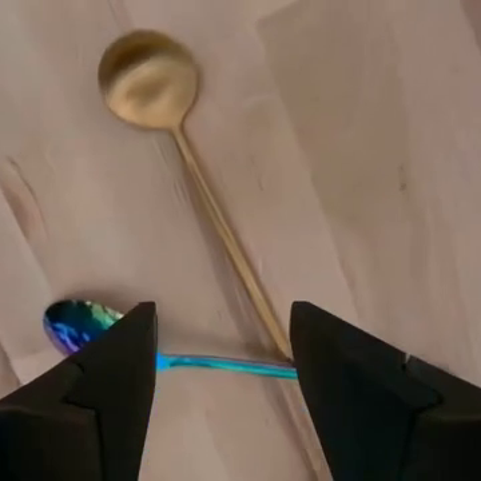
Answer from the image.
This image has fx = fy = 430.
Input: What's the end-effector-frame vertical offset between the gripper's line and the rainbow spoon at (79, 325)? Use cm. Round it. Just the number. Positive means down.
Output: 6
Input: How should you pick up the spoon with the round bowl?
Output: Grip its thin handle gently
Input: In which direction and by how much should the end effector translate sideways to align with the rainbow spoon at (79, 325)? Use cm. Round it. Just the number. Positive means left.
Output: 6
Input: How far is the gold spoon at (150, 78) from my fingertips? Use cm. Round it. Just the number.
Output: 11
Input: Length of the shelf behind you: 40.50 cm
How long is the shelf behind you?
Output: The shelf behind me is 40.50 cm long.
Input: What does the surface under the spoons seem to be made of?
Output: Pale wood
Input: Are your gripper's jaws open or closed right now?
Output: Open
